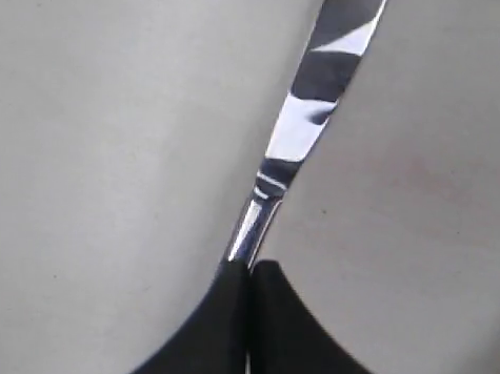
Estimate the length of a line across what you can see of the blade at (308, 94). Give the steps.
True size ≈ 1.5 cm
Opposite edges: (291, 87), (336, 105)
Size in pixels = √((336 - 291)² + (105 - 87)²) = 48 px
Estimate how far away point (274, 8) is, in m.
0.154
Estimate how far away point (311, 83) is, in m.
0.156
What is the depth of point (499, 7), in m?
0.146
